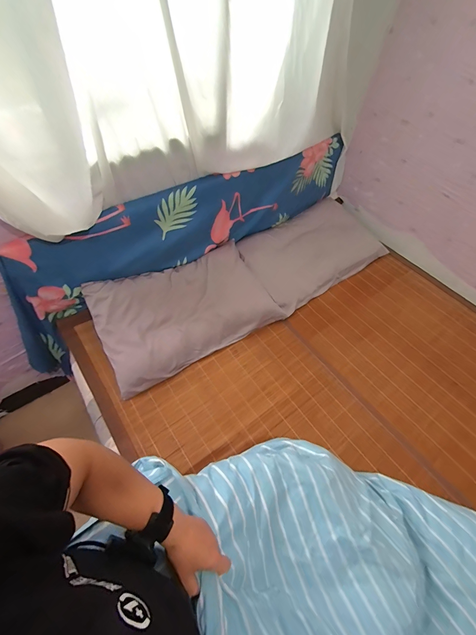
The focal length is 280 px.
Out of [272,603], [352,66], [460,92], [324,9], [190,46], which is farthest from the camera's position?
[352,66]

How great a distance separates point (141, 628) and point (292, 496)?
495 mm

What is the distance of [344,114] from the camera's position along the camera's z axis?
127.5 cm

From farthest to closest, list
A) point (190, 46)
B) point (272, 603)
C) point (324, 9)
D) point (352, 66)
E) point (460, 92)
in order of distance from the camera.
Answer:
point (352, 66) → point (460, 92) → point (324, 9) → point (190, 46) → point (272, 603)

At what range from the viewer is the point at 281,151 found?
1.160 m

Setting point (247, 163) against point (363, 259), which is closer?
point (247, 163)

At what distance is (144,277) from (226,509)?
82.6cm

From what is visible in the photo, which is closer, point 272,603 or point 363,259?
point 272,603

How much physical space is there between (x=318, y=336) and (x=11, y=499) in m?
1.083

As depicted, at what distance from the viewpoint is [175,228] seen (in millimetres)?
1087

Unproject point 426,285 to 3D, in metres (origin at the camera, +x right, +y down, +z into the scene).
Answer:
(0.893, -0.151, 1.350)

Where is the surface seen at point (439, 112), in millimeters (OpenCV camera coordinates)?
(776, -791, 1097)

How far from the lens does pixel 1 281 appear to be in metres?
0.919

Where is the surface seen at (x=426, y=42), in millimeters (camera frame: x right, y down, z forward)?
(677, -985, 1020)

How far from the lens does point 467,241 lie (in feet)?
3.911

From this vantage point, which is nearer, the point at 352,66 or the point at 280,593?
the point at 280,593

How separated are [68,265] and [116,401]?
48.6cm

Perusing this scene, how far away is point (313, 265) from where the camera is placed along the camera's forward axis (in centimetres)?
130.7

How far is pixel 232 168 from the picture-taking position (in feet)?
3.648

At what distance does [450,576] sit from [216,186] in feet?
4.270

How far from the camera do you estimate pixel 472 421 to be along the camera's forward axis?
1.000 metres

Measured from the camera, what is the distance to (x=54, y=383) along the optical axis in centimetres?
138.2

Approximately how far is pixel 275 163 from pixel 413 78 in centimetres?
60.0
